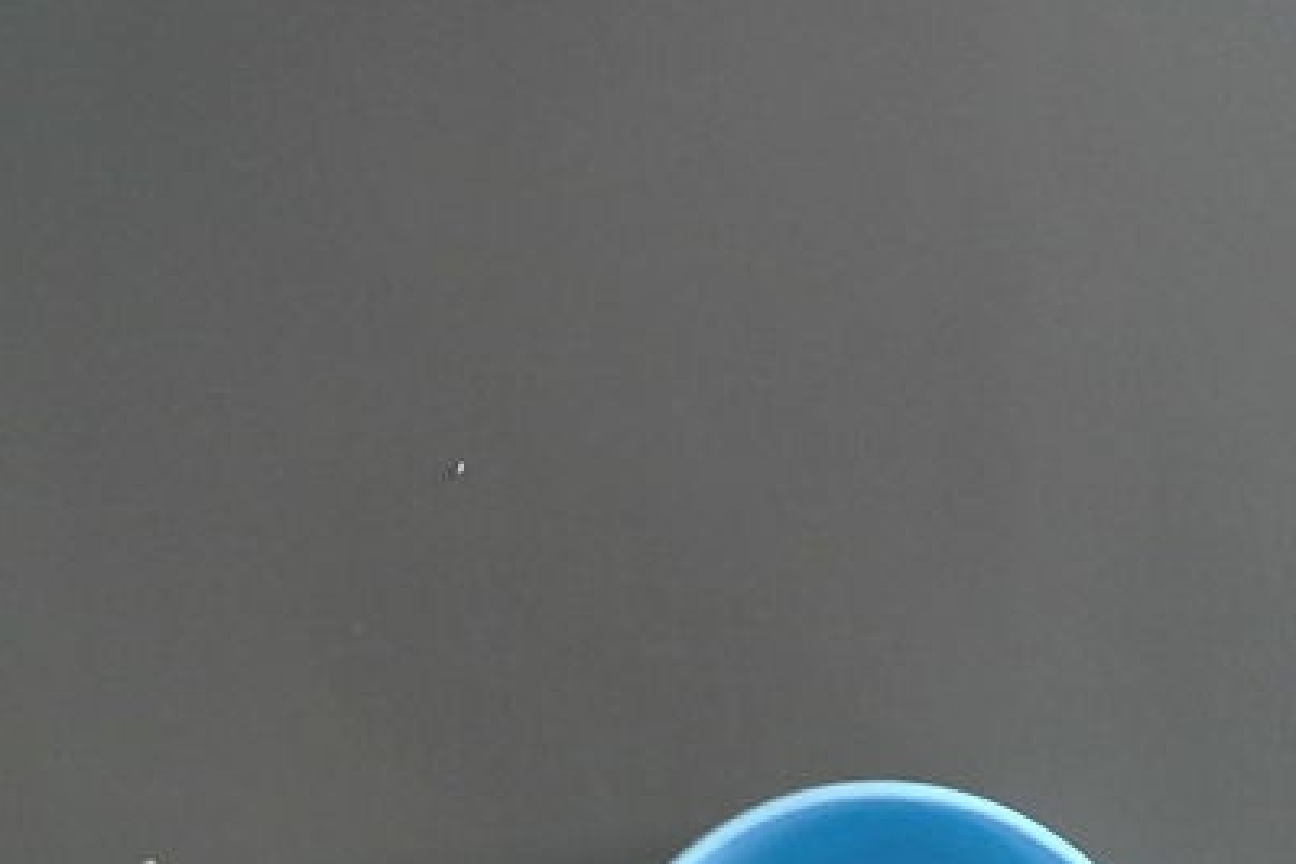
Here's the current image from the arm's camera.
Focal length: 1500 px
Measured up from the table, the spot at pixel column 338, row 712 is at 0cm.
